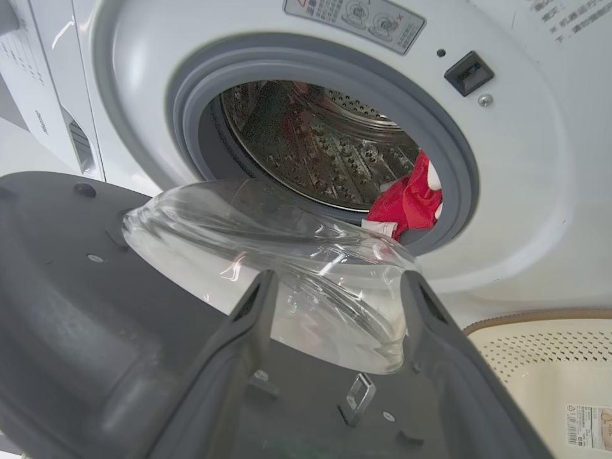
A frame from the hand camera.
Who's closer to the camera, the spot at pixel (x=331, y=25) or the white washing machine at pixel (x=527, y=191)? spot at pixel (x=331, y=25)
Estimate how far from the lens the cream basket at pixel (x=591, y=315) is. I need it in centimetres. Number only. 34.1
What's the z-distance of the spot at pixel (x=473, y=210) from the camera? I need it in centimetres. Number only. 30.6
